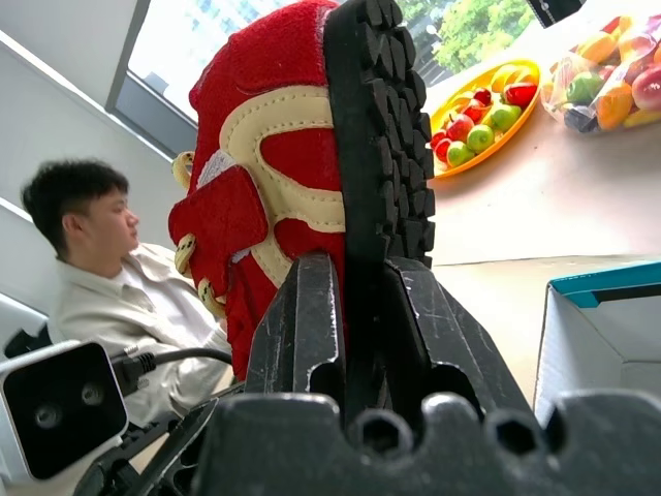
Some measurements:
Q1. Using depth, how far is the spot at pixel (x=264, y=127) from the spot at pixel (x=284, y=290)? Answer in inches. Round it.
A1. Best guess: 2 inches.

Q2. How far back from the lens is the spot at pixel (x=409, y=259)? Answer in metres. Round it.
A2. Somewhere near 0.09 metres.

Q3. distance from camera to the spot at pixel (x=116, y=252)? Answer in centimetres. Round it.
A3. The depth is 101 centimetres.

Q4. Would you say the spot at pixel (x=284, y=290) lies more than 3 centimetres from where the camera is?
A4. yes

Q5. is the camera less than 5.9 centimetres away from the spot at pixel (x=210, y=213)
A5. no

